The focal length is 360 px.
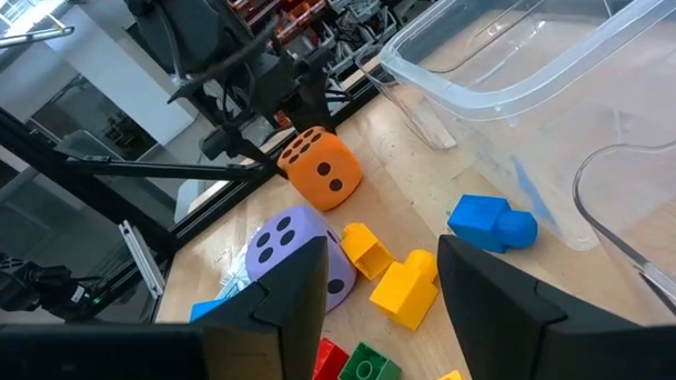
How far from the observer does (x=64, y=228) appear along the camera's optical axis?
1.152 metres

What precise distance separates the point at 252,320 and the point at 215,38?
312 mm

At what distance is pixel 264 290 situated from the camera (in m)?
0.069

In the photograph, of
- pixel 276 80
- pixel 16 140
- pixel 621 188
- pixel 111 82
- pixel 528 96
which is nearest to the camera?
pixel 528 96

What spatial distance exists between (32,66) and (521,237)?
559.1 centimetres

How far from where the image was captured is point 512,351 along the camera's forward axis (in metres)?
0.065

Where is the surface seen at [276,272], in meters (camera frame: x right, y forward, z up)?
(-0.013, 0.078, -0.018)

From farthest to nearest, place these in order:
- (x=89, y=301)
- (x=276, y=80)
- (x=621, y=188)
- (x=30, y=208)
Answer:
(x=30, y=208) → (x=89, y=301) → (x=276, y=80) → (x=621, y=188)

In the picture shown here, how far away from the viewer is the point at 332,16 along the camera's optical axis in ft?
6.763

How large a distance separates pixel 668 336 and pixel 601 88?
17.9 cm

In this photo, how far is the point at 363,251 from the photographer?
32.4 cm

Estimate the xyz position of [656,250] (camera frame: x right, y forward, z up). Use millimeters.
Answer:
(192, 210, -37)

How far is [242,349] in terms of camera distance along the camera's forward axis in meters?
0.043

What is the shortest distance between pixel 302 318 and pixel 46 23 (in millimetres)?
5598

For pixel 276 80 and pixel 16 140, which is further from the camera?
pixel 16 140

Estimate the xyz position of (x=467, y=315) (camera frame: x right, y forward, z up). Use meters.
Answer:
(0.030, 0.083, -0.029)

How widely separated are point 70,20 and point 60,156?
495.5 centimetres

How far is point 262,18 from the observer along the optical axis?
79.67 inches

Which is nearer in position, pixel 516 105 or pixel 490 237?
pixel 516 105

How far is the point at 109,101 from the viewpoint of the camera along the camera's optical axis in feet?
15.139

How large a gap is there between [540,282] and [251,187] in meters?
0.630

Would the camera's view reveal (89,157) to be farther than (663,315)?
Yes

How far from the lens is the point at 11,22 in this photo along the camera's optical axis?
3.950 metres
